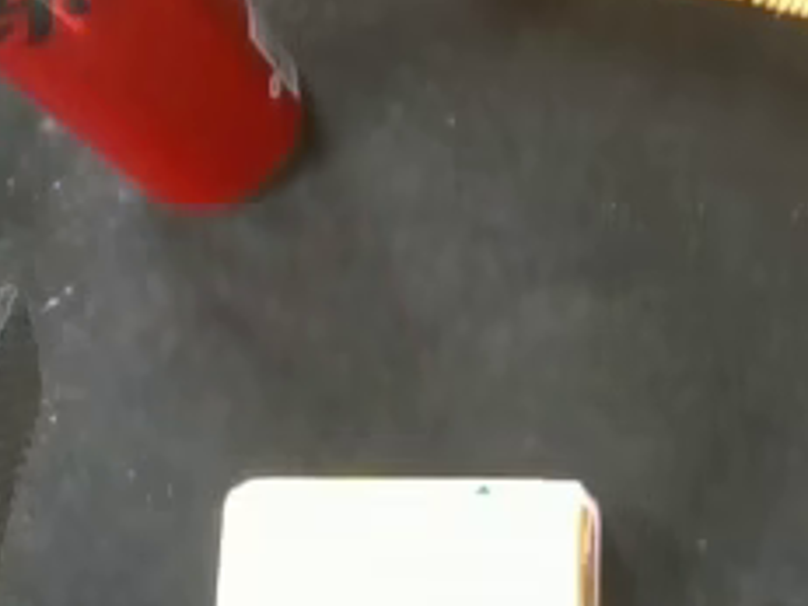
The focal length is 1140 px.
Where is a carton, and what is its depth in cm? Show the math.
Location: (407, 586)
Opposite edges: (218, 581), (599, 581)
Apparent size = 599 - 218 = 381 px
Physical size: about 8.3 cm
Distance = focal length * physical size / apparent size = 1140 * 8.3 / 381 = 24.8 cm
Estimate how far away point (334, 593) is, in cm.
24.2
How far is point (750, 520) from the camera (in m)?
0.257
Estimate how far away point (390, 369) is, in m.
0.293
